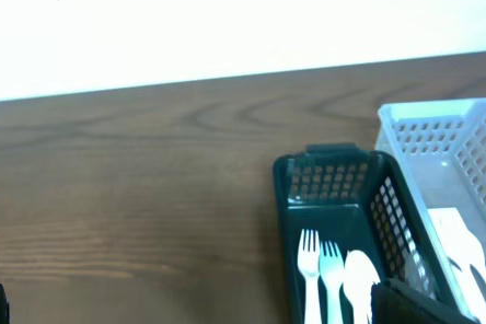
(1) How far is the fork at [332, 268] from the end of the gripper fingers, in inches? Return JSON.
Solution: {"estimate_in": 12.8}
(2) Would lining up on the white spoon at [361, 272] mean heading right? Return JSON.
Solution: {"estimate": true}
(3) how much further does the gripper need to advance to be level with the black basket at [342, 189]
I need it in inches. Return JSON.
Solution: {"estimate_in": 11.5}
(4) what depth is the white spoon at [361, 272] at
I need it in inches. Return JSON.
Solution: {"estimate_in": 14.5}
